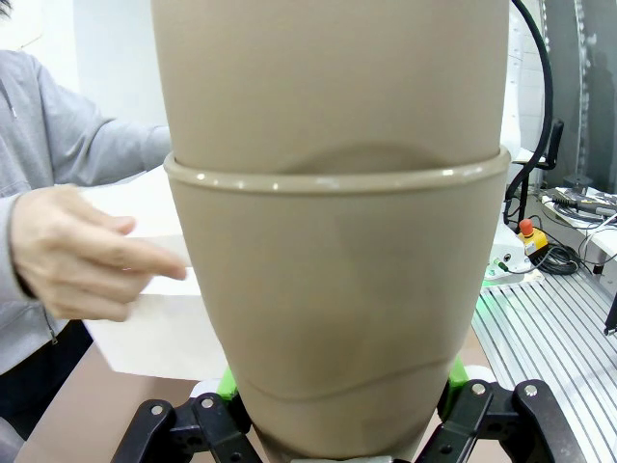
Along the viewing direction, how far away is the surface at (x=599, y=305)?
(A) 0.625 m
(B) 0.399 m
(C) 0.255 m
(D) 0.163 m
A
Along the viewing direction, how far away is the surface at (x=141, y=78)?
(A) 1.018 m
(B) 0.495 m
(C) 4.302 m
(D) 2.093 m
D
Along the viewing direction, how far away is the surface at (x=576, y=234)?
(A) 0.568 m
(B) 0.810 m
B
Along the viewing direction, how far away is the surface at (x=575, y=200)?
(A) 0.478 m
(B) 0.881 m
B
